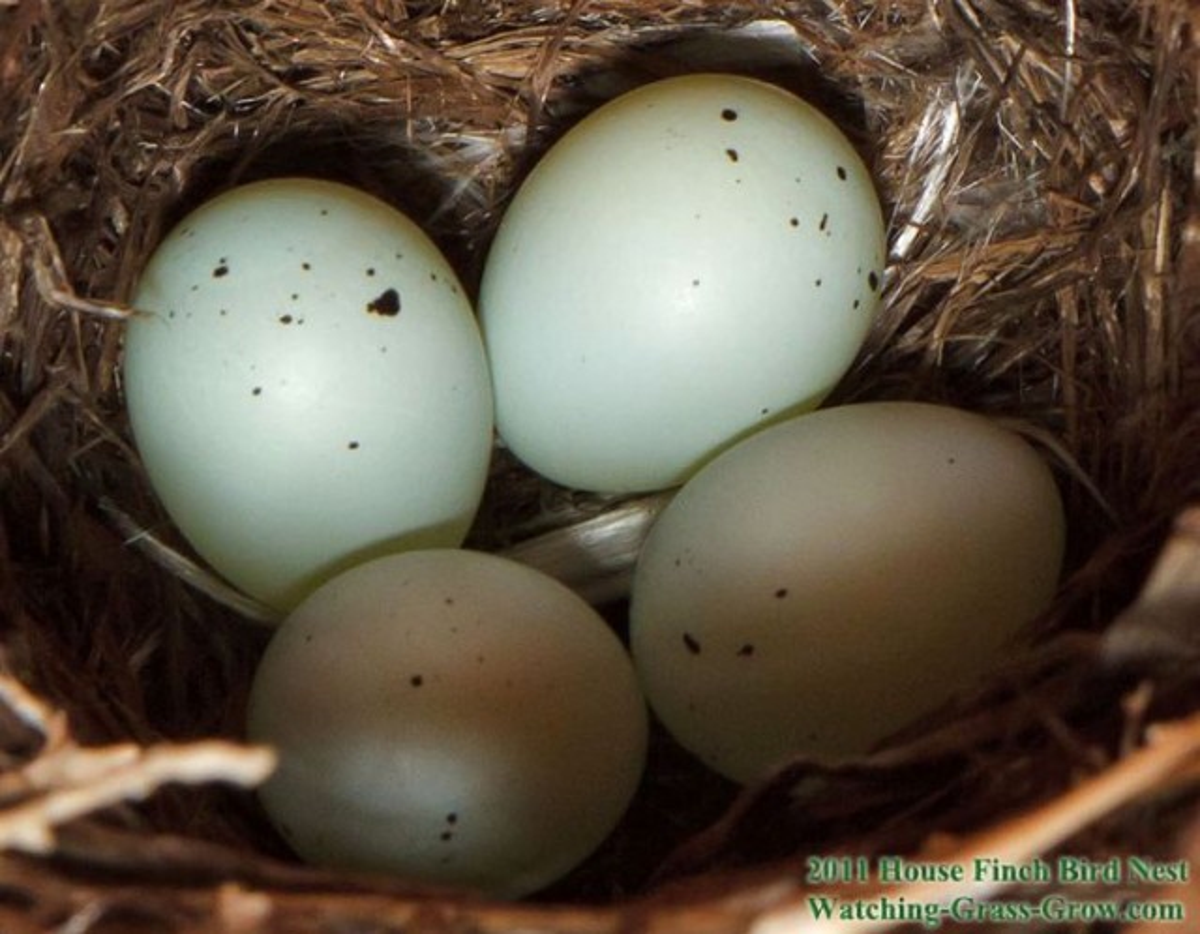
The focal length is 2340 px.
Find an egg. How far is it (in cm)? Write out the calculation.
Pixel: (308, 385)
Opposite edges: (259, 182), (345, 565)
Apparent size = √((345 - 259)² + (565 - 182)²) = 393 px
Physical size ≈ 1.5 cm
Depth = focal length × physical size / apparent size = 2340 × 1.5 / 393 = 8.9 cm
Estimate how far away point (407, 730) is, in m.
0.082
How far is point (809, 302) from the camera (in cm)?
9.1
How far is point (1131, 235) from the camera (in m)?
0.093
